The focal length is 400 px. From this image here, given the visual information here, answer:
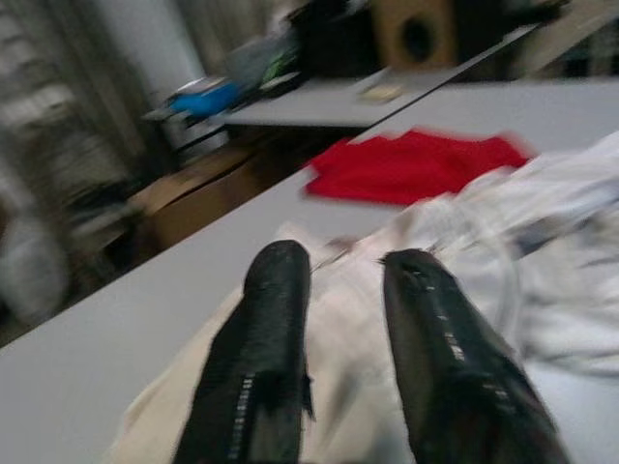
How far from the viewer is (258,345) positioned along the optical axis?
2.42 inches

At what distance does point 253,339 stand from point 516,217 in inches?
12.68

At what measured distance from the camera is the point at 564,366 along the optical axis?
259 mm

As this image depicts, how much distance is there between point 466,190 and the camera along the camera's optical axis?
389 millimetres

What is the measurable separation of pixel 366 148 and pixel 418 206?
280 millimetres

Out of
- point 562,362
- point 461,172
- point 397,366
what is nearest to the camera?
point 397,366

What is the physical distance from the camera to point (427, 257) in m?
0.09

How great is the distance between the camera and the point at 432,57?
942 mm

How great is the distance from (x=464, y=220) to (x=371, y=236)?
0.281 feet

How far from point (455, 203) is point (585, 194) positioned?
102mm

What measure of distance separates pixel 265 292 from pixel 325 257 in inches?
12.35

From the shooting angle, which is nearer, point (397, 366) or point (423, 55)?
point (397, 366)

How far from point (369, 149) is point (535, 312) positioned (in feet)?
1.31

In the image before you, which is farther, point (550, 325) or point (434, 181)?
point (434, 181)

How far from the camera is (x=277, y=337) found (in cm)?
6.3

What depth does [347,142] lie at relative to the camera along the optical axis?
0.67m

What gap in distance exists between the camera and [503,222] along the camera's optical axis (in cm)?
32.9

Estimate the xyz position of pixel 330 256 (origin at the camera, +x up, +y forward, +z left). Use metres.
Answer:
(-0.024, 0.383, -0.017)

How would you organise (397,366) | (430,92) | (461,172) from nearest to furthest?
(397,366)
(461,172)
(430,92)

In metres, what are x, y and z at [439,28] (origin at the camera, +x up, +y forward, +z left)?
(0.467, 0.893, -0.289)

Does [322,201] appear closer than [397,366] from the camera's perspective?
No

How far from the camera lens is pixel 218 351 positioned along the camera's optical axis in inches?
2.50

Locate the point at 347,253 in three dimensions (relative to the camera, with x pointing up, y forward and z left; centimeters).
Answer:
(-2.0, 37.1, -3.2)
